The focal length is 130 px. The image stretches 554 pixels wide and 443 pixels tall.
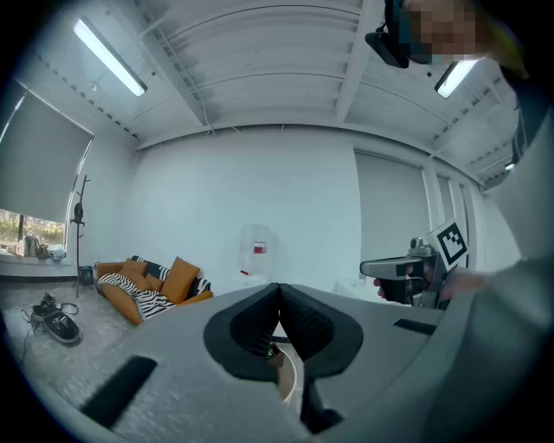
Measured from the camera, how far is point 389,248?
54.22 inches

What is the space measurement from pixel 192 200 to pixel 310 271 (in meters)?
1.710

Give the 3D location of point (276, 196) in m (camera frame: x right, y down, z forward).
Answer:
(-0.009, -0.266, 1.471)

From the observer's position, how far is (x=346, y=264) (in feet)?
4.221

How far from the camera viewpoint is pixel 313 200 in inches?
56.26

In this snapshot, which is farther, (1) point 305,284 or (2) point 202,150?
(2) point 202,150

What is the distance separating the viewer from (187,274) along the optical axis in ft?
4.166

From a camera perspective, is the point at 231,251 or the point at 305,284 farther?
the point at 231,251

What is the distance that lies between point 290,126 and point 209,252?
2.002 m

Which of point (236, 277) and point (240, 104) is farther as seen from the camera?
point (240, 104)

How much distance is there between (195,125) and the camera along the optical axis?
5.210ft

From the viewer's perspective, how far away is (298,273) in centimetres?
131.4

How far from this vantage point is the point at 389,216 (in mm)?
1444

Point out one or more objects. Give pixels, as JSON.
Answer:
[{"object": "water dispenser", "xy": [253, 252]}, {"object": "orange sofa", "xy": [148, 286]}]

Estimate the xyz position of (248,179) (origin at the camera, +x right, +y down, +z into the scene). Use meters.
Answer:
(-0.348, -0.497, 1.536)

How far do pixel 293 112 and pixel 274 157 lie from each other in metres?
0.721

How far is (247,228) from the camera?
1160 mm

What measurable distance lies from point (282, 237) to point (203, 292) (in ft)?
3.583
